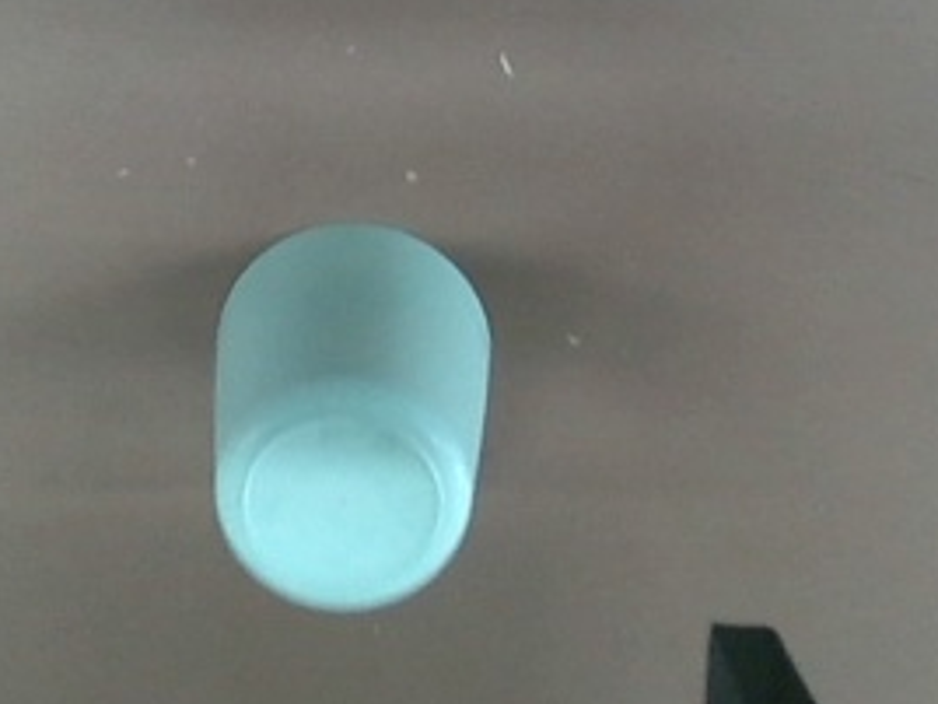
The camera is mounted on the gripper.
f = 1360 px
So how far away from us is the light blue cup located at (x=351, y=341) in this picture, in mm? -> Looks like 312 mm.
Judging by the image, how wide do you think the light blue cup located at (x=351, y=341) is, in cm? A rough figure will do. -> Something like 6 cm.
